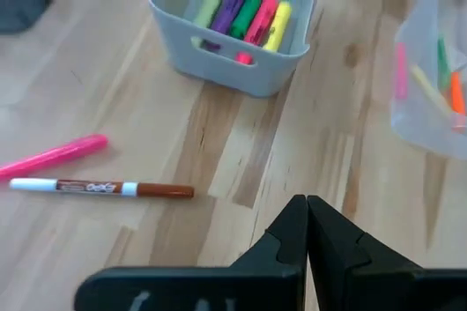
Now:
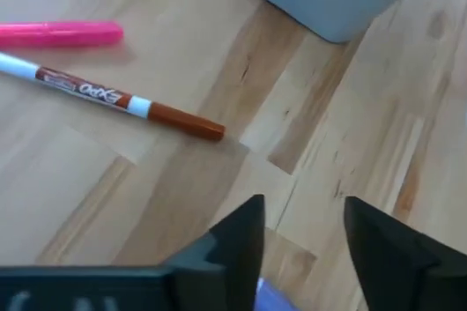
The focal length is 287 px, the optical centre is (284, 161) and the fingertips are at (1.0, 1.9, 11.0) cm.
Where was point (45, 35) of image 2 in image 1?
[57, 156]
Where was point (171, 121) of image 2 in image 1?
[154, 193]
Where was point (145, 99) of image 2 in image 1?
[133, 183]
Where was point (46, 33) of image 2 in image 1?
[57, 155]
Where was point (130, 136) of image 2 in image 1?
[127, 211]
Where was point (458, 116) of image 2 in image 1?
[383, 125]
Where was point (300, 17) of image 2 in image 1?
[236, 85]
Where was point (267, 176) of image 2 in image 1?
[234, 214]
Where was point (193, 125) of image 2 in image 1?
[171, 192]
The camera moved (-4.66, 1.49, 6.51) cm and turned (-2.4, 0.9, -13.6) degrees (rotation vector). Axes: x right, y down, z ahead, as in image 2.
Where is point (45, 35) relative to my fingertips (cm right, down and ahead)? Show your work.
Match in image 1: (57, 156)
Lens distortion: small
Corrected for the turn = (57, 156) rotated by (2.4, -0.9, 13.6) degrees = (57, 89)
Shift in y = 89 - 35 = 54 px
Pixels from centre = 89 - 161 = -72 px
Depth = (focal length * move down - pixels from centre * move ahead) / shift = (287 * 1.49 - (-72) * 6.51) / 54 = (427.63 - (-468.72)) / 54 = 896.35 / 54 = 16.6 cm
Right of the camera ≈ -14.0 cm
Down from the camera ≈ -7.5 cm
From the fingertips = (right, down, depth) - fingertips = (-14.0, -7.5, 16.6) - (1.0, 1.9, 11.0) = (-15.0, -9.4, 5.6) cm
Between the fingers? no
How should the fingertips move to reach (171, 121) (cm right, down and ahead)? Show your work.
Match in image 1: (154, 193)
Lens distortion: small
Corrected for the turn = (154, 193) rotated by (2.4, -0.9, 13.6) degrees = (146, 149)
Shift in y = 149 - 121 = 28 px
Pixels from centre = 149 - 161 = -12 px
Depth = (focal length * move down - pixels from centre * move ahead) / shift = (287 * 1.49 - (-12) * 6.51) / 28 = (427.63 - (-78.12)) / 28 = 505.75 / 28 = 18.1 cm
Right of the camera = (x - centre x) * depth / focal length = (171 - 284) * 18.1 / 287 = -7.1 cm
Down from the camera = (y - centre y) * depth / focal length = (121 - 161) * 18.1 / 287 = -2.5 cm
From the fingertips = (right, down, depth) - fingertips = (-7.1, -2.5, 18.1) - (1.0, 1.9, 11.0) = (-8.1, -4.4, 7.1) cm
Between the fingers? no
